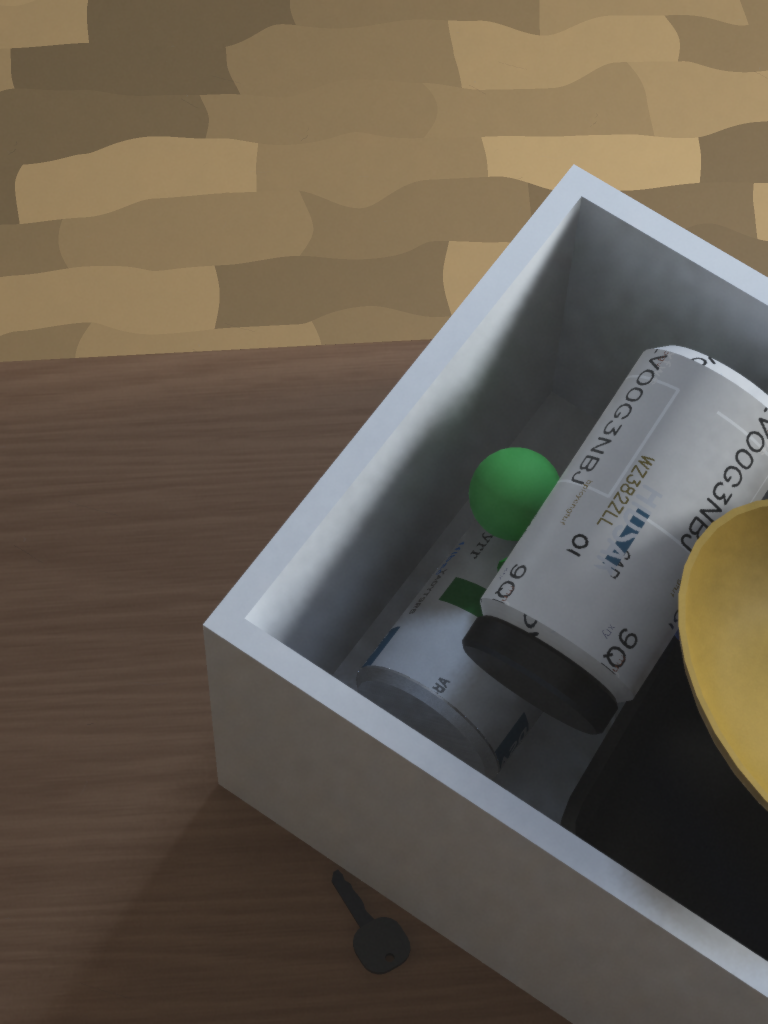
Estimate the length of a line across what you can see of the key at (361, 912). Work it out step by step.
Actual size ~ 5.0 cm
Edge pixels: (335, 871), (395, 967)
Apparent size = sqrt((395 - 335)**2 + (967 - 871)**2) = 113 px
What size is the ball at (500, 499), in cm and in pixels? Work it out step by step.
Actual size ~ 3.8 cm
Edge pixels: (483, 526), (532, 451)
Apparent size = sqrt((532 - 483)**2 + (526 - 451)**2) = 90 px
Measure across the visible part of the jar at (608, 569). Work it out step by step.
Actual size ~ 15.7 cm
Edge pixels: (524, 698), (738, 373)
Apparent size = sqrt((738 - 524)**2 + (698 - 373)**2) = 389 px
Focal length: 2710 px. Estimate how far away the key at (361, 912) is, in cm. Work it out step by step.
Depth = focal length * actual size / apparent size = 2710 * 5.0 / 113 = 119.9 cm
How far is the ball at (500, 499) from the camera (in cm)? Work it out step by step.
Depth = focal length * actual size / apparent size = 2710 * 3.8 / 90 = 114.4 cm
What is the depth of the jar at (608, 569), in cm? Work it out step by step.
Depth = focal length * actual size / apparent size = 2710 * 15.7 / 389 = 109.4 cm
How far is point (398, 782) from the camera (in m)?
1.040
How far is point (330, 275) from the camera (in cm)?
207.8
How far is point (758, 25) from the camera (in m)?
2.192
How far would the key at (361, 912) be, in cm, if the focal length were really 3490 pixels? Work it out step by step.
Depth = focal length * actual size / apparent size = 3490 * 5.0 / 113 = 154.4 cm
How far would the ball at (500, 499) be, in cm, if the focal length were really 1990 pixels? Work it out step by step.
Depth = focal length * actual size / apparent size = 1990 * 3.8 / 90 = 84.0 cm
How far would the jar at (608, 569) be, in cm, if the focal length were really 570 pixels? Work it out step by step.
Depth = focal length * actual size / apparent size = 570 * 15.7 / 389 = 23.0 cm
